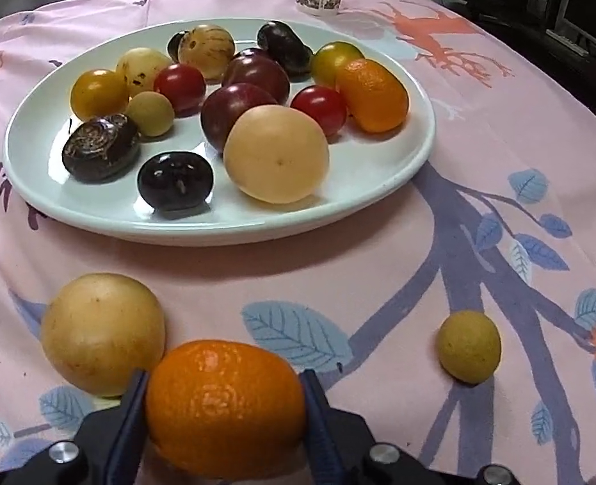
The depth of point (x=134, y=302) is 0.122 m.
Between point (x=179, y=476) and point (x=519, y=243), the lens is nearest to point (x=179, y=476).
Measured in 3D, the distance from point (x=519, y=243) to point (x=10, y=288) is 0.255 m.
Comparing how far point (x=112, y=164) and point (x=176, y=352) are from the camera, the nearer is point (x=176, y=352).
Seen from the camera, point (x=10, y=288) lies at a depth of 0.142 m.
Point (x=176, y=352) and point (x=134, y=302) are 0.032 m apart.
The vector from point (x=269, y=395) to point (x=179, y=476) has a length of 0.046 m.
